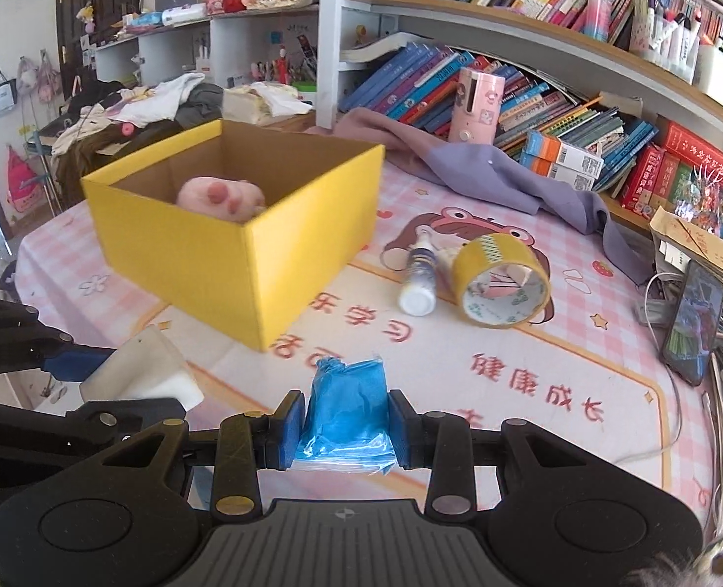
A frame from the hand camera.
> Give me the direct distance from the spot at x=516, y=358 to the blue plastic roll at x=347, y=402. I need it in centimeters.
23.5 cm
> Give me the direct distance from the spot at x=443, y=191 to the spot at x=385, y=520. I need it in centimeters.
57.3 cm
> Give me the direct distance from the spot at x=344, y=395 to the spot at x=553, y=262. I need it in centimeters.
42.4 cm
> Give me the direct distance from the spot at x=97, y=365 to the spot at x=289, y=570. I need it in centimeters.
15.6 cm
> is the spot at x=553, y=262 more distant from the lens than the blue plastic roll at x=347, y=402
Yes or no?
yes
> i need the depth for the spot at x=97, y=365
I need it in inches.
5.6 in
